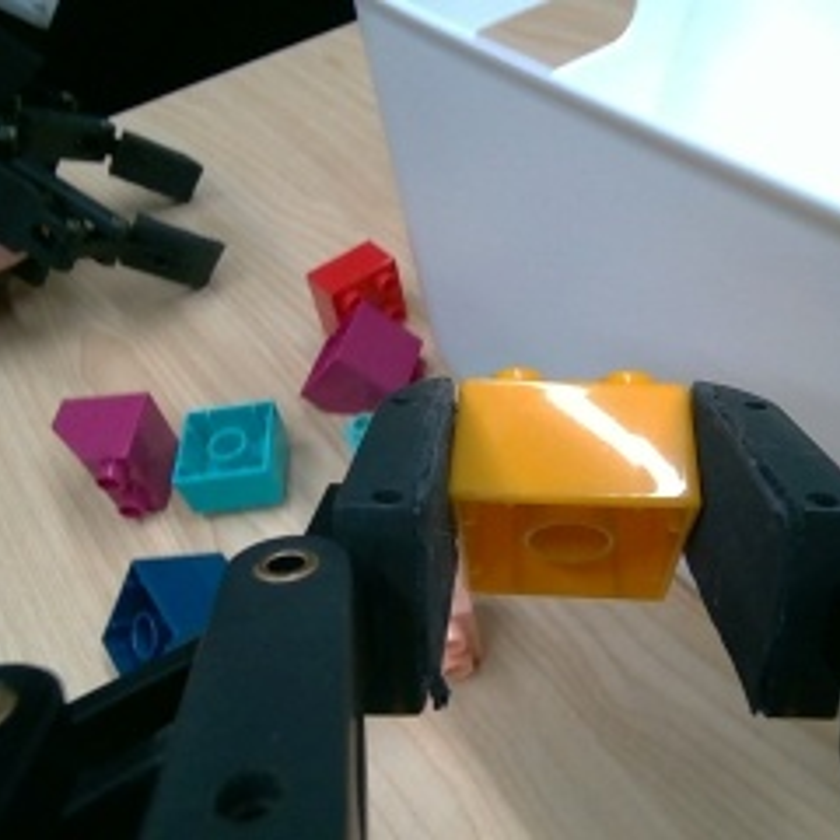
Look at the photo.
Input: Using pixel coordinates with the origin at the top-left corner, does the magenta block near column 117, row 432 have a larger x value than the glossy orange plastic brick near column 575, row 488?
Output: no
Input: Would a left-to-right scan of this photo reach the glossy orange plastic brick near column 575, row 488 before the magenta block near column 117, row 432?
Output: no
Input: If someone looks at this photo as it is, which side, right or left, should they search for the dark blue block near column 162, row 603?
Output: left
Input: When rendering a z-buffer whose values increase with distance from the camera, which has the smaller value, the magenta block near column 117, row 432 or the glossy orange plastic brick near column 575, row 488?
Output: the glossy orange plastic brick
